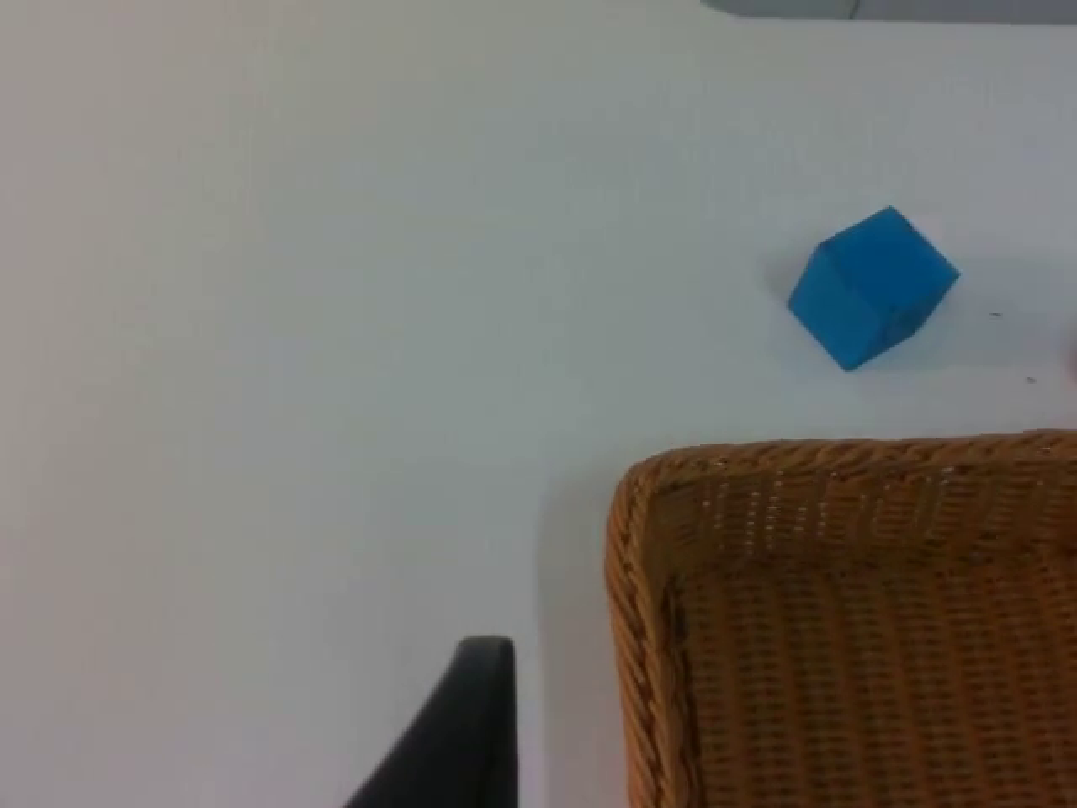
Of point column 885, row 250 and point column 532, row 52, point column 532, row 52 is lower.
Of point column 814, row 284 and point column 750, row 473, point column 750, row 473 is higher.
